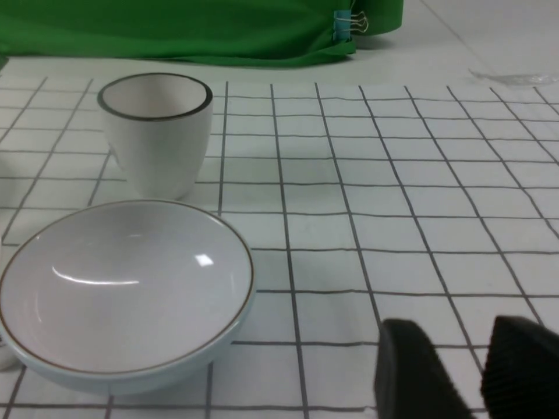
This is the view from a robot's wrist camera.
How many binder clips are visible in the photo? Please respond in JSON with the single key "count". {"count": 1}
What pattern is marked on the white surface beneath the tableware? A grid of dark lines
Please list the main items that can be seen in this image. Bowl, cup, gridded surface, green cloth, clip, black gripper fingers
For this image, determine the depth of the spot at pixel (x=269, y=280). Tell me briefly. It's 33.6 cm away.
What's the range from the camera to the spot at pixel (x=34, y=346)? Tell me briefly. Close to 25.9 cm.
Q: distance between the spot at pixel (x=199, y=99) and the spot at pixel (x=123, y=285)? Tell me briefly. Looks like 14.1 cm.
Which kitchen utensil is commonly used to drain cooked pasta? A colander
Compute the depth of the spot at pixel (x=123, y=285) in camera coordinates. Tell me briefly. Approximately 32.4 cm.
